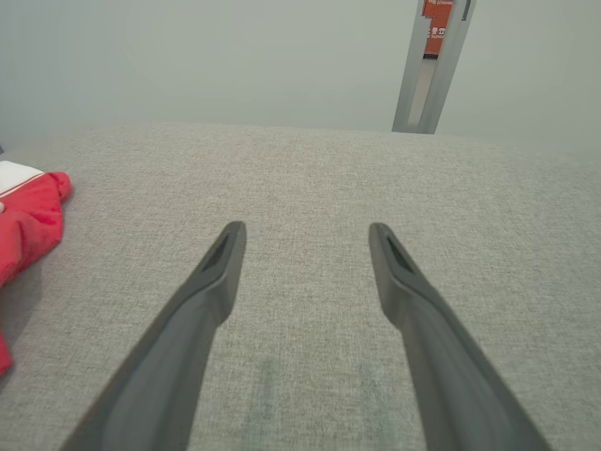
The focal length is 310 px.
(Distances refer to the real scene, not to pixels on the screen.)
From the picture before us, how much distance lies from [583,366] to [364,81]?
584mm

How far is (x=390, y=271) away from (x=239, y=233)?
0.047 m

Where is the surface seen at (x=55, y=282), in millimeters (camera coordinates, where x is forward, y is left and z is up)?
(184, 151, -35)

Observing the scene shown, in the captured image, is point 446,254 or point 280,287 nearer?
point 280,287

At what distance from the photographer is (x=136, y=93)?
62.8 centimetres

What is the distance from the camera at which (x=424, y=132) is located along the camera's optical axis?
0.676m

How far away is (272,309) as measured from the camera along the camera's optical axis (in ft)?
0.569

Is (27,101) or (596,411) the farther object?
(27,101)

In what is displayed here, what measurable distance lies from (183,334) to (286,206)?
7.09 inches

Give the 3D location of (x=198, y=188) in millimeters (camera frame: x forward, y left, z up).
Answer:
(257, 86, 31)

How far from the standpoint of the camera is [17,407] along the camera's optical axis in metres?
0.135

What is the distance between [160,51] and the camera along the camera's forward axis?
57.6cm

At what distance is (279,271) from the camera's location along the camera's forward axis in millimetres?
193

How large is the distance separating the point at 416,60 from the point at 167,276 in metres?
0.611

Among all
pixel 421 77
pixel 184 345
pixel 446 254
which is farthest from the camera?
pixel 421 77

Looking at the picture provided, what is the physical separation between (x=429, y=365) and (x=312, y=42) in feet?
2.046

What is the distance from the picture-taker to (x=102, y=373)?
148mm

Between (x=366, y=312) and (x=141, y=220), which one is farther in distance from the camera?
(x=141, y=220)

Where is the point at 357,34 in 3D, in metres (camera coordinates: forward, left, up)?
(0.553, -0.106, 0.356)

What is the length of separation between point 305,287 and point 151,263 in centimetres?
10.1

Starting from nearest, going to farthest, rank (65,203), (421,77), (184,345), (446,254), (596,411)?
(184,345)
(596,411)
(446,254)
(65,203)
(421,77)

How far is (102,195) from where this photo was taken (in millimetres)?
250

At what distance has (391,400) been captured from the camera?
0.142 meters
